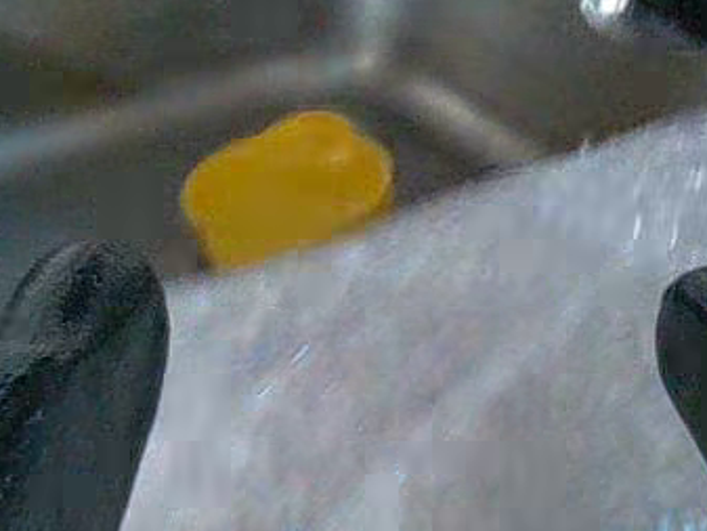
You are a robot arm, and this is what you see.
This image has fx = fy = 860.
| closer to camera (point column 561, row 282 vs point column 607, row 198) | point column 561, row 282 |
| point column 324, row 527 depth from viewpoint (meters) | 0.133 |
| closest to lens, point column 391, row 242 or point column 40, row 431 | point column 40, row 431 |
| depth to point column 95, row 343 (meters) | 0.080 |
| depth to point column 527, row 320 (meters) | 0.176 |
| point column 391, row 242–point column 527, row 320 distance (meters) | 0.033 |
| Distance (point column 95, row 343, point column 40, row 431) (meters) | 0.014 |
